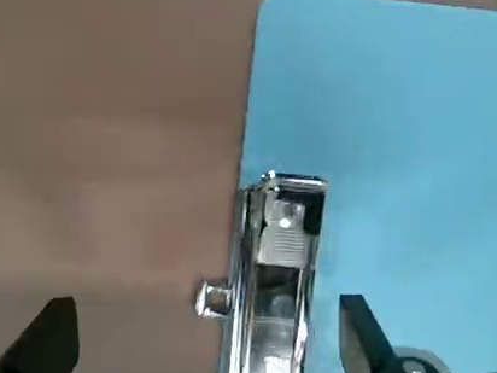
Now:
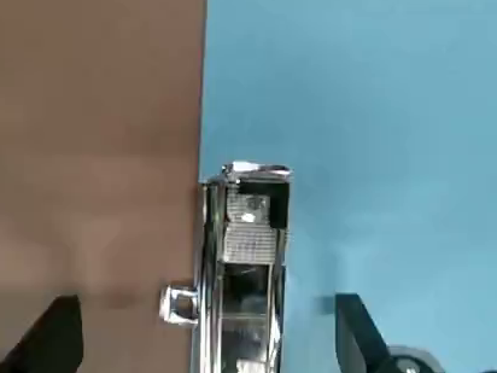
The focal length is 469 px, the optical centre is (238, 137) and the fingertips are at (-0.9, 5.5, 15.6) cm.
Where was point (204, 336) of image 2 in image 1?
[235, 331]
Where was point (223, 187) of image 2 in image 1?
[262, 194]
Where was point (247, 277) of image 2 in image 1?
[279, 276]
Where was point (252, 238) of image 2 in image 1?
[286, 242]
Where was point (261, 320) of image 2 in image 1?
[289, 318]
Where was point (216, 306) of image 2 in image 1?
[249, 302]
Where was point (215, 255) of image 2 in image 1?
[250, 256]
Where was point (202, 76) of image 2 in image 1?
[248, 90]
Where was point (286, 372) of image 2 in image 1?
[310, 368]
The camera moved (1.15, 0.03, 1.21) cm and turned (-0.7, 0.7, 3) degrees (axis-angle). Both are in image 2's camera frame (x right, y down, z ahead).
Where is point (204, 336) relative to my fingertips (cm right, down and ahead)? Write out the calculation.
Same point in image 1: (235, 331)
Lens distortion: small
With the camera's turn undone = (235, 331) rotated by (0.7, -0.7, -3) degrees = (239, 324)
Disparity in x = 239 - 204 = 35 px
Pixels from centre = 239 - 238 = 1 px
Depth = (focal length * move right - pixels from centre * move ahead) / disparity = (469 * 1.15 - 1 * 1.21) / 35 = (539.35 - 1.21) / 35 = 538.14 / 35 = 15.4 cm
Right of the camera = (x - centre x) * depth / focal length = (204 - 238) * 15.4 / 469 = -1.1 cm
Down from the camera = (y - centre y) * depth / focal length = (336 - 137) * 15.4 / 469 = 6.5 cm
From the fingertips = (right, down, depth) - fingertips = (-1.1, 6.5, 15.4) - (-0.9, 5.5, 15.6) = (-0.2, 1.0, -0.2) cm
Between the fingers? maybe
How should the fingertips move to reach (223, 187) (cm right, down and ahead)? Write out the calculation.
Same point in image 1: (262, 194)
Lens distortion: small
With the camera's turn undone = (262, 194) rotated by (0.7, -0.7, -3) degrees = (259, 187)
Disparity in x = 259 - 223 = 36 px
Pixels from centre = 259 - 238 = 21 px
Depth = (focal length * move right - pixels from centre * move ahead) / disparity = (469 * 1.15 - 21 * 1.21) / 36 = (539.35 - 25.41) / 36 = 513.94 / 36 = 14.3 cm
Right of the camera = (x - centre x) * depth / focal length = (223 - 238) * 14.3 / 469 = -0.5 cm
Down from the camera = (y - centre y) * depth / focal length = (187 - 137) * 14.3 / 469 = 1.5 cm
From the fingertips = (right, down, depth) - fingertips = (-0.5, 1.5, 14.3) - (-0.9, 5.5, 15.6) = (0.4, -4.0, -1.3) cm
Between the fingers? no
